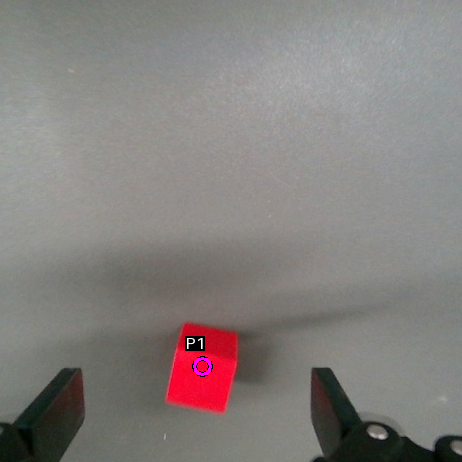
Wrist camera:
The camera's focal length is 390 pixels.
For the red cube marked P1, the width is 3.5 centimeters.
